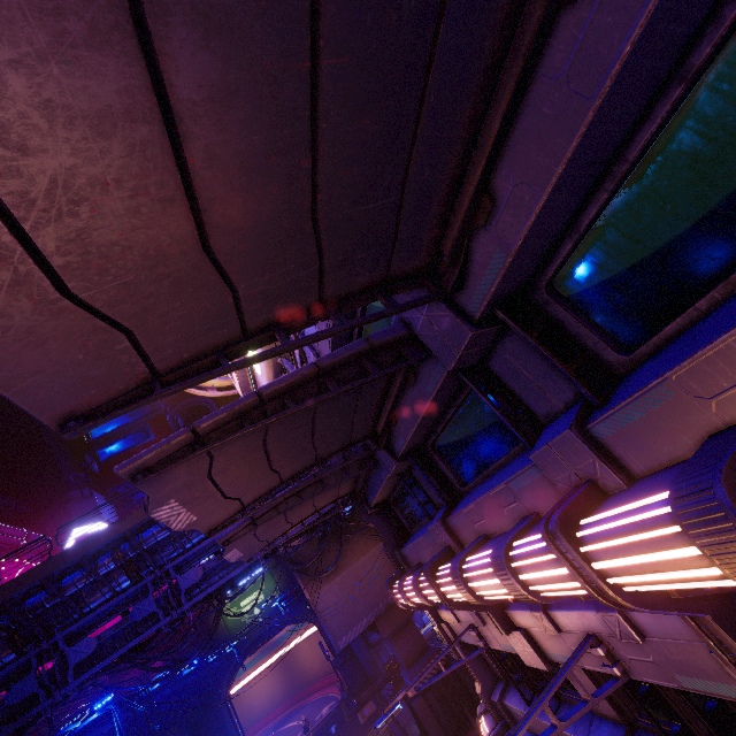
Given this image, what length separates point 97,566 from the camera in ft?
58.2

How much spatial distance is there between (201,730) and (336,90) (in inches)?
2365

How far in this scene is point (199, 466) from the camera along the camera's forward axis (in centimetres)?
498

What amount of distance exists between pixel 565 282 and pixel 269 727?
90.6m

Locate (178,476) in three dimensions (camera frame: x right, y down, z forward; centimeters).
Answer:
(-248, 142, 482)

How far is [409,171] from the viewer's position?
10.5 ft

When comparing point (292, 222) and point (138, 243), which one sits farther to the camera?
point (292, 222)

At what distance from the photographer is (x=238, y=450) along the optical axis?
5379 millimetres

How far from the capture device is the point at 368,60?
91.0 inches

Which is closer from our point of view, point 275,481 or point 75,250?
point 75,250

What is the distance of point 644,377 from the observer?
3354mm

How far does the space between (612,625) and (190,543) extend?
831 inches

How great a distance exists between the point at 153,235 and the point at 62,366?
1183 mm

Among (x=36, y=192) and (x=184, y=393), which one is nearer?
(x=36, y=192)

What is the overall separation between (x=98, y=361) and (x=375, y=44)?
9.47 feet

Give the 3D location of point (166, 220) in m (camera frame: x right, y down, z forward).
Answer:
(-1.27, -0.93, 2.32)

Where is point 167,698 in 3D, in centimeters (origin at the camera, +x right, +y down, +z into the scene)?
(-1630, 2685, 2989)

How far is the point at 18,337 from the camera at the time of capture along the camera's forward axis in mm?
2271

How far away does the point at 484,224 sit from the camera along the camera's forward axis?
3809 millimetres

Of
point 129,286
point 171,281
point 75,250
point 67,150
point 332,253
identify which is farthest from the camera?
point 332,253

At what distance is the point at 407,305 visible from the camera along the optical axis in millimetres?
4148

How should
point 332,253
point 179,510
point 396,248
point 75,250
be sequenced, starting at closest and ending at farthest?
point 75,250 < point 332,253 < point 396,248 < point 179,510

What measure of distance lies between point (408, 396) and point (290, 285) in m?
3.96
